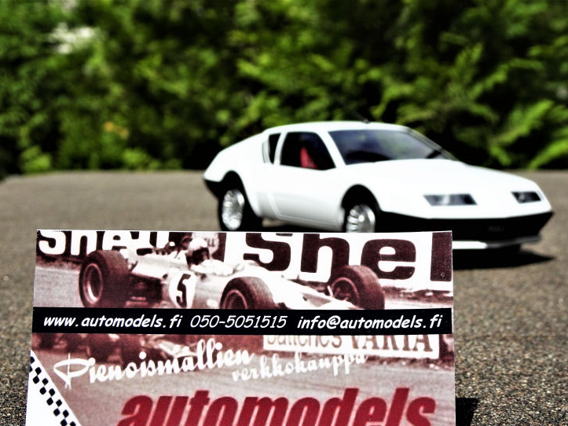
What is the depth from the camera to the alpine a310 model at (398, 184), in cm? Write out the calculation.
Edges: (203, 176), (550, 202)
True size across the line of sight ≈ 19.4 cm
Size in the image = sqrt((550 - 203)^2 + (202 - 176)^2) = 348 px
Focal length ≈ 1090 px
Depth = focal length * true size / size in the image = 1090 * 19.4 / 348 = 60.8 cm
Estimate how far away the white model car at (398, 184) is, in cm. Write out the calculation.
Edges: (203, 176), (550, 202)
True size across the line of sight ≈ 19.4 cm
Size in the image = sqrt((550 - 203)^2 + (202 - 176)^2) = 348 px
Depth = focal length * true size / size in the image = 1090 * 19.4 / 348 = 60.8 cm
